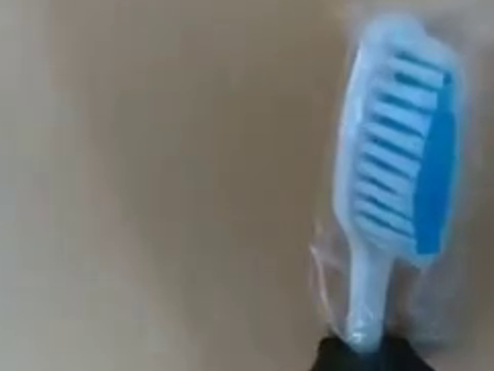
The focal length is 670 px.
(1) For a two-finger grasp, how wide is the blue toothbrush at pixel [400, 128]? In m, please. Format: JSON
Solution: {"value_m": 0.016}
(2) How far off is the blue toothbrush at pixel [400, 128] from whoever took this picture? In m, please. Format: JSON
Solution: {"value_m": 0.087}
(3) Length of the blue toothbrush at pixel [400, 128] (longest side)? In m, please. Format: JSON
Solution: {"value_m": 0.047}
